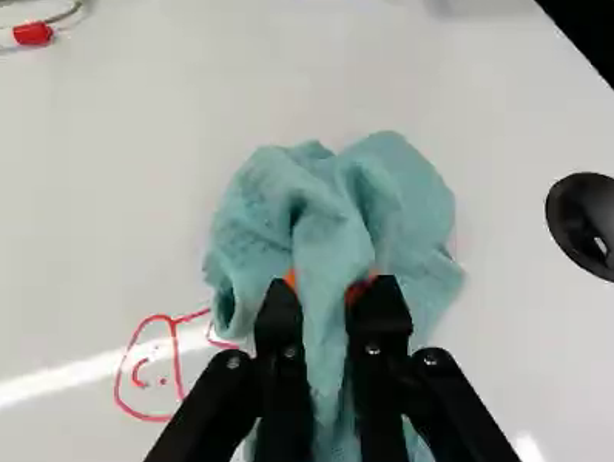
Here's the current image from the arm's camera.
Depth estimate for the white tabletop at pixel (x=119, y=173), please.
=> Approximately 11.1 inches.
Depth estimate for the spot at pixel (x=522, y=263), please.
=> Approximately 9.8 inches.
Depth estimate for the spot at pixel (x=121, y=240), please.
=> Approximately 10.3 inches.
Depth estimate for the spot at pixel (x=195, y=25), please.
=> Approximately 13.8 inches.
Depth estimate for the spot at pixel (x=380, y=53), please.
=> Approximately 13.2 inches.
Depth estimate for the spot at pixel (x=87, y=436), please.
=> Approximately 8.5 inches.
